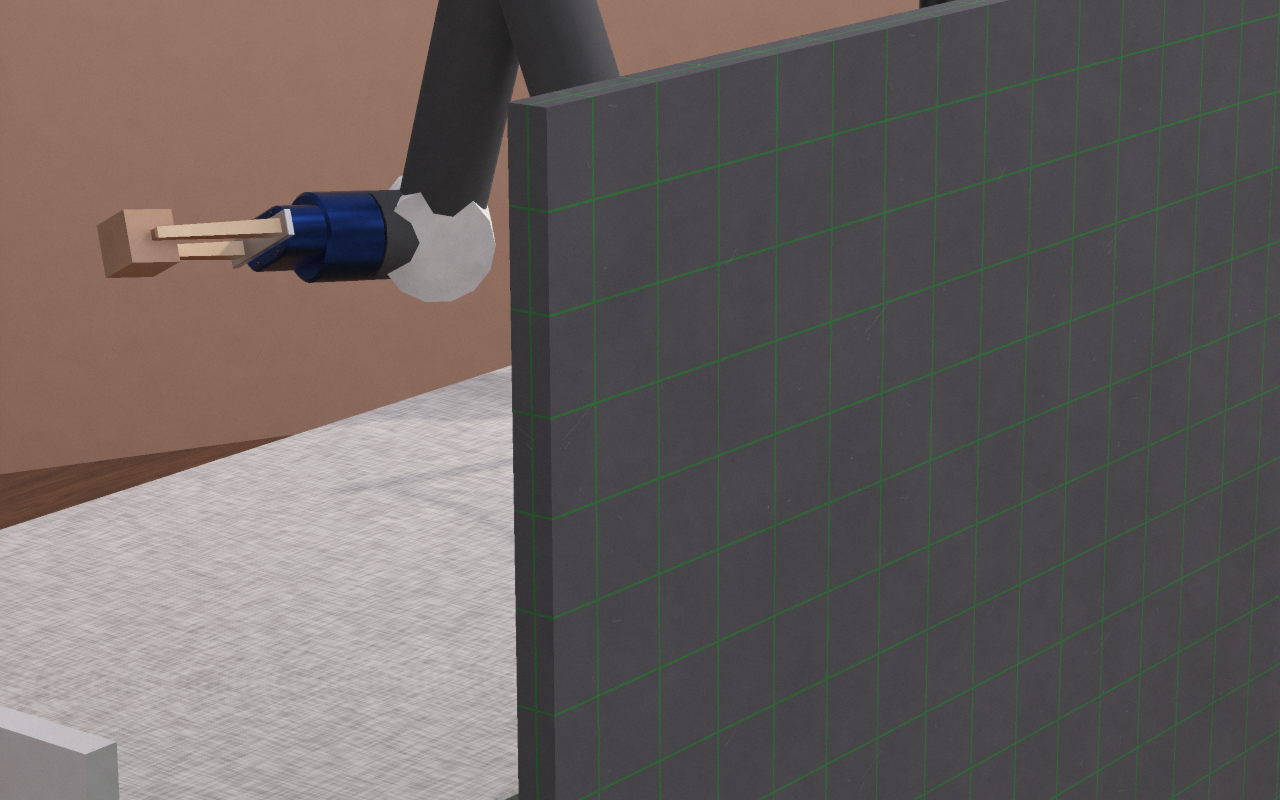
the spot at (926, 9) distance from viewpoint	1.53 m
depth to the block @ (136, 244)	2.59 m
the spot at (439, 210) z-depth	2.72 m
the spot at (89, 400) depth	5.35 m
